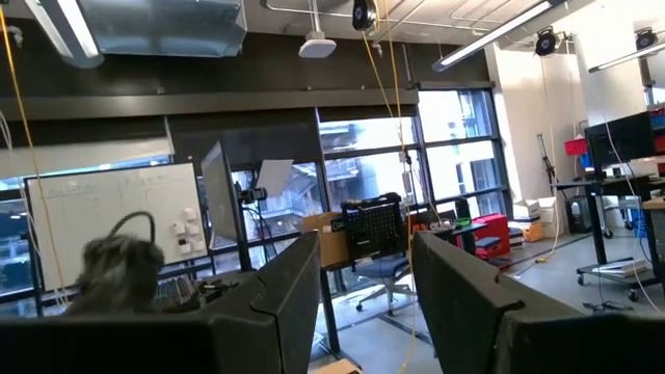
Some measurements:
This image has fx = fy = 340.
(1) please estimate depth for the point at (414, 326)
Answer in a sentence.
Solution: The point at (414, 326) is at a depth of 296.7 centimetres.
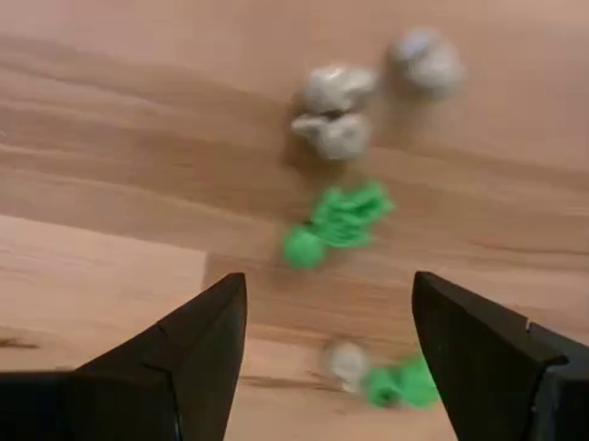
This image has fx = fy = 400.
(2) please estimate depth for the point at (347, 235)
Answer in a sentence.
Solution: The point at (347, 235) is at a depth of 12.1 centimetres.
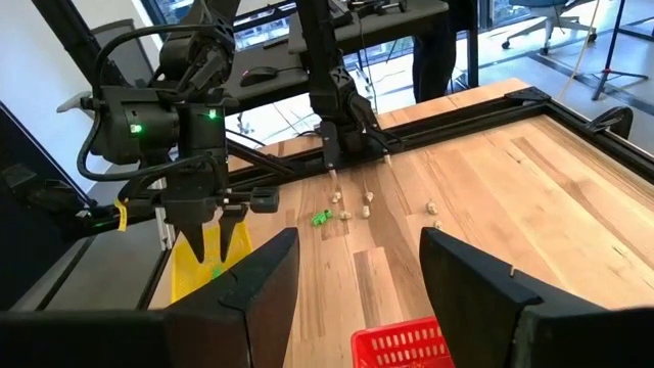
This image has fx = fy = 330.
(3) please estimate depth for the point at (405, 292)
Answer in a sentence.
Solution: The point at (405, 292) is at a depth of 40.1 centimetres.
